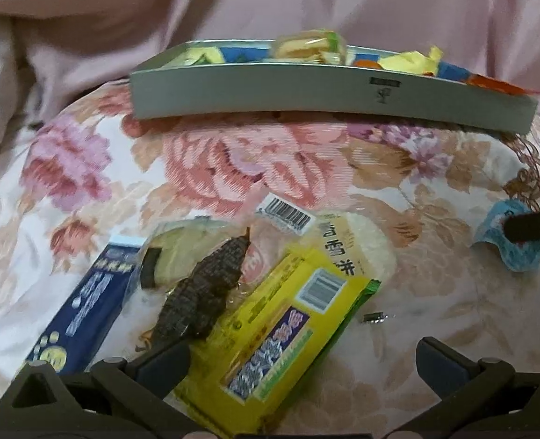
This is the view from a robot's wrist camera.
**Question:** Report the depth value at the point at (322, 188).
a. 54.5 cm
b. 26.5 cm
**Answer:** b

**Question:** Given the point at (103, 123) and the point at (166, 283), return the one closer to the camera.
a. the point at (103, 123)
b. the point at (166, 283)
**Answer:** b

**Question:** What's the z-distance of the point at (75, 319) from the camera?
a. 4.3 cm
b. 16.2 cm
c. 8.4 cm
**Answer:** b

